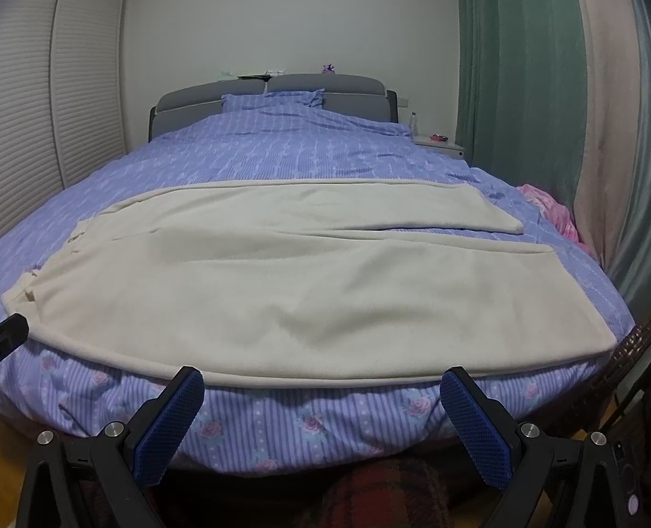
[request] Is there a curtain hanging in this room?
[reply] Yes, on the right side.
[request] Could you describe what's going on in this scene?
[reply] A pair of cream-colored pants is laid out sideways across a bed in a bedroom. The bed has blue-purple striped, floral bedding and a grey padded headboard, with curtains to the right and white slatted doors to the left. Two black gripper fingers with blue pads reach in from the bottom of the view.
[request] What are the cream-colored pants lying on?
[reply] The pants are lying on the bed, on top of the blue-purple bedding.
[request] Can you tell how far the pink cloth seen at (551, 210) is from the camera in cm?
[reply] 95 centimetres.
